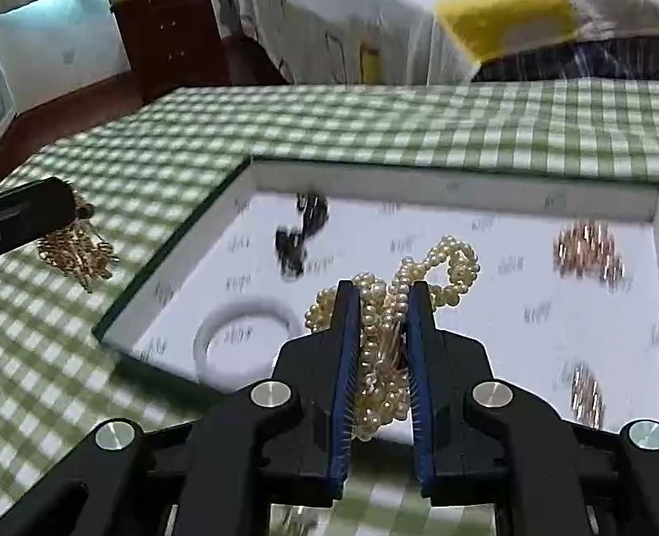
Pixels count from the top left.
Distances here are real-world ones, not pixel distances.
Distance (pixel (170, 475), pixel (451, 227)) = 0.30 m.
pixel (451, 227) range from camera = 0.35 m.
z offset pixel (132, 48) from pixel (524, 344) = 1.70 m.
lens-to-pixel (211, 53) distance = 2.10 m.
